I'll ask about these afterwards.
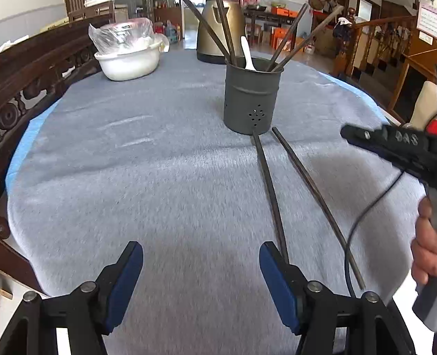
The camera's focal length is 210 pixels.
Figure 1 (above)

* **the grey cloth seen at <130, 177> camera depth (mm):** 238
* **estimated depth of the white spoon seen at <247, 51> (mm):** 286
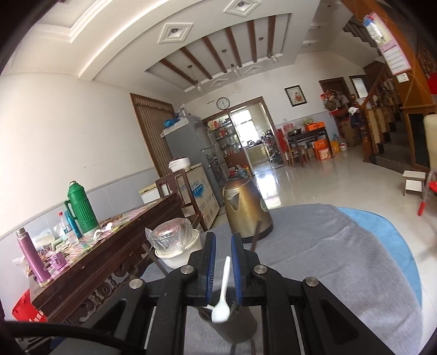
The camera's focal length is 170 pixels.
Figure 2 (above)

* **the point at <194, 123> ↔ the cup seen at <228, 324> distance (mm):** 3280
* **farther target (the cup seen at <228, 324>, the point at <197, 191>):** point at <197, 191>
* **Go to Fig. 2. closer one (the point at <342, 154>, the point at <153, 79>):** point at <153, 79>
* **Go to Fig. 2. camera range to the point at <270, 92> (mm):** 3858
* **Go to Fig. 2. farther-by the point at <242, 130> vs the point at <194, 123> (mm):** 1589
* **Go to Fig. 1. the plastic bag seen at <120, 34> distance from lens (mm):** 373
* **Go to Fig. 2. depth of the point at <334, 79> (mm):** 3204
